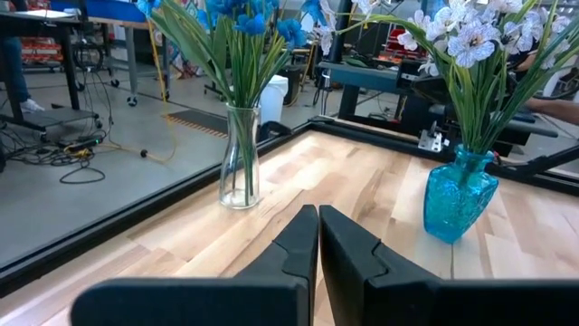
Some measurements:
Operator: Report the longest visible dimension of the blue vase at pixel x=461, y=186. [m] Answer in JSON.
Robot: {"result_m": 0.12}
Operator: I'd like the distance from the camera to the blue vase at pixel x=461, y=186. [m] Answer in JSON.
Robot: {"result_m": 0.36}
